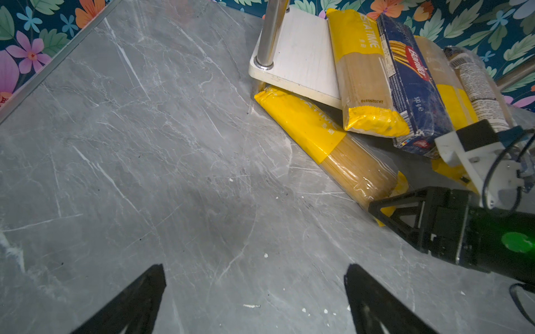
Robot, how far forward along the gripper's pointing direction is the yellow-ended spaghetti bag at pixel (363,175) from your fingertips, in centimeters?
17.7

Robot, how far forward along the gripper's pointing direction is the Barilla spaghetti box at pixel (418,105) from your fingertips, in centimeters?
19.1

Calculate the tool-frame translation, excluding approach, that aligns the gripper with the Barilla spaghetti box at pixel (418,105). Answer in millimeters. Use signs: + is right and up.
[217, 48]

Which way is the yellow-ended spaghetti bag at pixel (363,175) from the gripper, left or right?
right

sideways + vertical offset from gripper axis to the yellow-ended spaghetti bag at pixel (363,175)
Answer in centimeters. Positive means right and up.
[15.9, -4.4]

